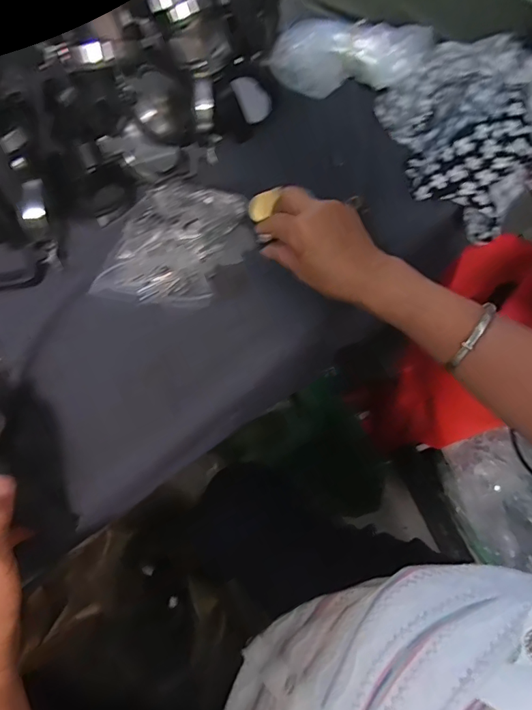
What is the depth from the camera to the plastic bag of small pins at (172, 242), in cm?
45.5
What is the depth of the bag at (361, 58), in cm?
56.5
